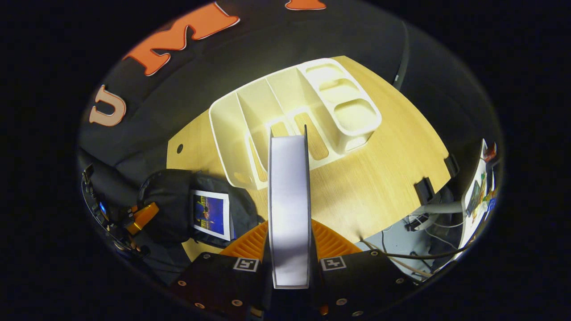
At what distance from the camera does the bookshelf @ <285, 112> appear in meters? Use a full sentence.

The camera is separated from the bookshelf @ <285, 112> by 0.425 m.

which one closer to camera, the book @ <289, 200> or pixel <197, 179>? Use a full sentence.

Of the book @ <289, 200> and pixel <197, 179>, nearest the camera position is the book @ <289, 200>.

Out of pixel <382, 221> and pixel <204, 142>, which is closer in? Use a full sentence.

Of pixel <382, 221> and pixel <204, 142>, the one in front from the camera's view is pixel <382, 221>.

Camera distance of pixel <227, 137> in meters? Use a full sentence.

The camera is separated from pixel <227, 137> by 0.356 m.

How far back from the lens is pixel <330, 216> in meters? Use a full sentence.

Pixel <330, 216> appears at a camera distance of 0.324 m.

